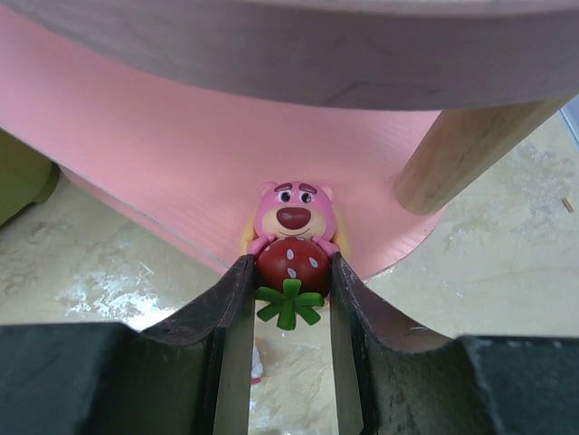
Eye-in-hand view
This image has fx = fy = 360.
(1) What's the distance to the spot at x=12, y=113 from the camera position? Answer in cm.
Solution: 20.8 cm
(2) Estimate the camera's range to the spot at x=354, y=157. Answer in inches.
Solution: 8.0 in
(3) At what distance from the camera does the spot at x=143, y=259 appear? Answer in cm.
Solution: 37.8 cm
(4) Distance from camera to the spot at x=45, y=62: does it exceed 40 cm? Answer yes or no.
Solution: No
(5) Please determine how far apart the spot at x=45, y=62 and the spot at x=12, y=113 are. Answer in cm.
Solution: 3.9 cm
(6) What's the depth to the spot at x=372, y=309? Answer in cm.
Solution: 9.0 cm
